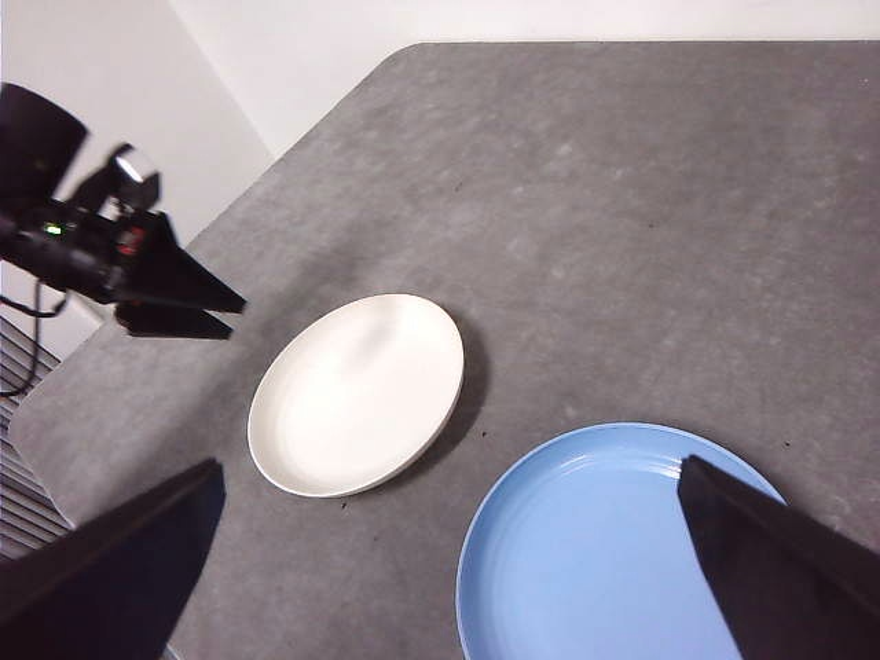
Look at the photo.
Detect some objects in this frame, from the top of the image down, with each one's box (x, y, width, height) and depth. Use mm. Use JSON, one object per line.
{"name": "white oval plate", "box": [248, 294, 215, 204], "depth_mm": 545}
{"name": "blue plate", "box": [456, 422, 326, 238], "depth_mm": 387}

